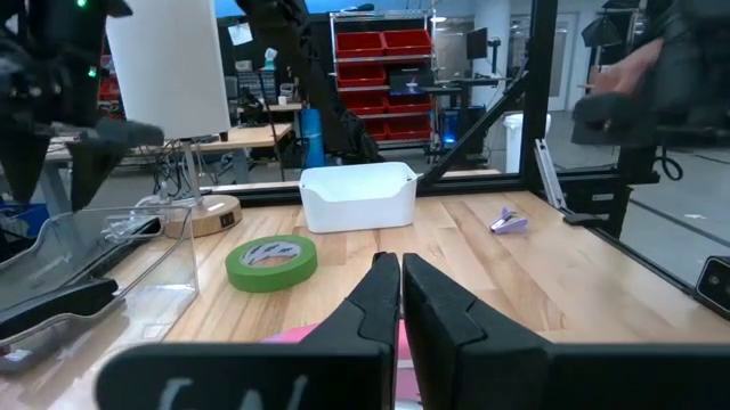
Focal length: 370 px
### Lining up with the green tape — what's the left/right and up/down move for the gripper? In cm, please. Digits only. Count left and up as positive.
(15.2, -17.8)

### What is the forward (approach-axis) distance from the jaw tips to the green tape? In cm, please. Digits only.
29.7

